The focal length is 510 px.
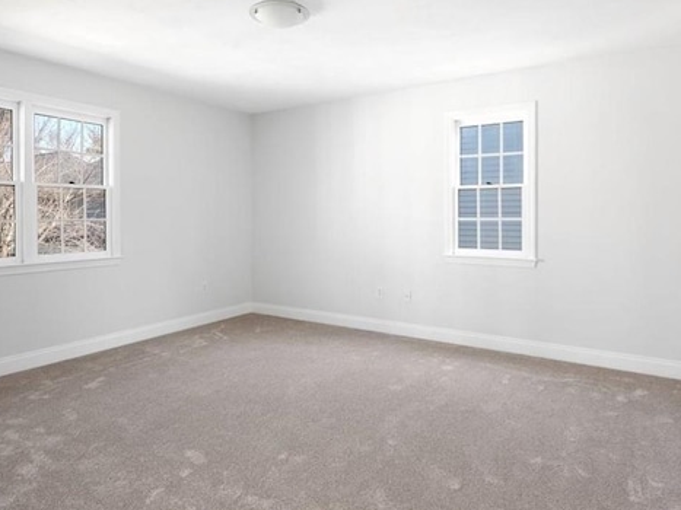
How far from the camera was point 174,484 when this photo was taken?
2.48 m

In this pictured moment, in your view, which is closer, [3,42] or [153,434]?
[153,434]

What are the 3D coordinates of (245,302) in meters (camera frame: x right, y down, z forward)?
(-1.24, 0.61, 6.69)

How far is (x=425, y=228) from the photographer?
5.37 m

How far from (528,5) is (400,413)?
9.06 feet

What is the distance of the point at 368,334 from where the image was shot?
5.62 m

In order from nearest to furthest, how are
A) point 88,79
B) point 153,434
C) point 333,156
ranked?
point 153,434, point 88,79, point 333,156

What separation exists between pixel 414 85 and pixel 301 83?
1172 mm

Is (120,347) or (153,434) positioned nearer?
(153,434)

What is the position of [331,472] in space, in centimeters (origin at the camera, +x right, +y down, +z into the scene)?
(-5, 109, 262)

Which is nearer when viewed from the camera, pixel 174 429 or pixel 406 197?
pixel 174 429

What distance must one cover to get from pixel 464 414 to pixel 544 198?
226 centimetres

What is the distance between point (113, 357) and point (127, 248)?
1.12 metres

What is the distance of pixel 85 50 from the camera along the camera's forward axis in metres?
4.05

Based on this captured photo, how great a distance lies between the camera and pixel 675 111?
410 centimetres

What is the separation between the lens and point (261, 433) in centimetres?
307

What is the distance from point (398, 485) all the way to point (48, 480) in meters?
1.69

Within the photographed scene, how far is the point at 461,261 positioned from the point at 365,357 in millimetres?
1376

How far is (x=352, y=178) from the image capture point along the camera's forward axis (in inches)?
231

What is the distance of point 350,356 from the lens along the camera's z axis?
4767 mm

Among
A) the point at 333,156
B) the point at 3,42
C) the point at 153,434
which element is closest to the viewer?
the point at 153,434

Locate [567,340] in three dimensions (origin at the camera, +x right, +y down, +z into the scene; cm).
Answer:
(199, 74, 463)

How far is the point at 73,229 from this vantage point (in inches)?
186
